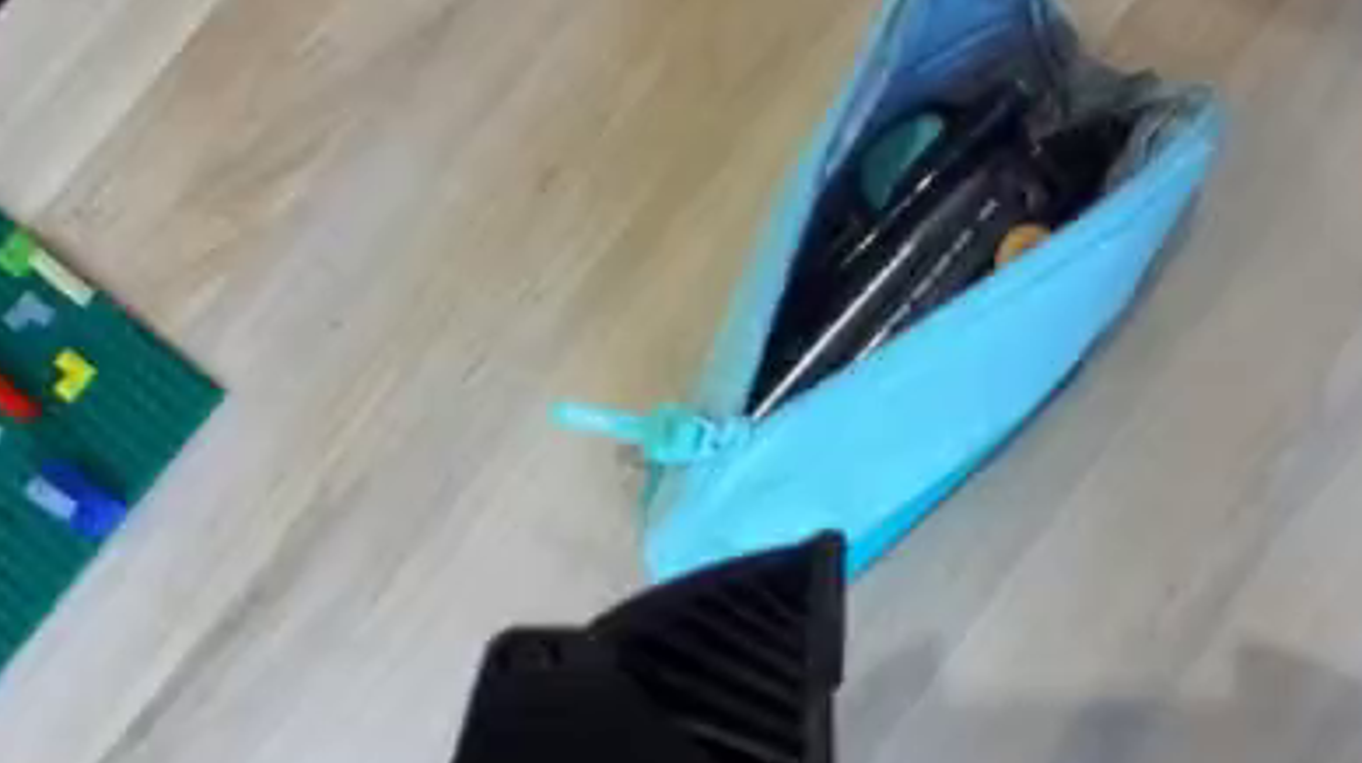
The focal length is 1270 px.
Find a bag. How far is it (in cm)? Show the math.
Pixel: (859, 449)
Opposite edges: (774, 207), (1031, 412)
Apparent size = sqrt((1031 - 774)^2 + (412 - 207)^2) = 329 px
Actual size ≈ 10.8 cm
Depth = focal length * actual size / apparent size = 1270 * 10.8 / 329 = 41.7 cm
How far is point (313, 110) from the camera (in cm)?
52.4
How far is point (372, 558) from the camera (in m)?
0.477
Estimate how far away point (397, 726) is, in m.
0.462
